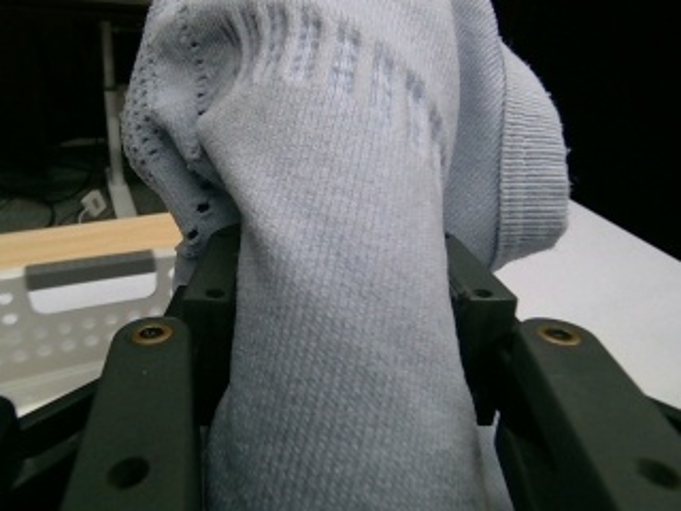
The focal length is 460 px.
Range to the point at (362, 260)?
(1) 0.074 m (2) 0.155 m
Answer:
1
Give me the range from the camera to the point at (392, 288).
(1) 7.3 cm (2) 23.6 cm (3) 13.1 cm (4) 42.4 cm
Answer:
1
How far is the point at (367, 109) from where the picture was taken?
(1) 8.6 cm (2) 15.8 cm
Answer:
1
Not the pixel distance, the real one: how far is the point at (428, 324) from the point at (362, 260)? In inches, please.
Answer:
0.6 in.
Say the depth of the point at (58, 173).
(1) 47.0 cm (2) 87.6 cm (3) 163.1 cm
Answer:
3
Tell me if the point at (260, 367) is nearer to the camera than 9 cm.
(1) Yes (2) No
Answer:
1
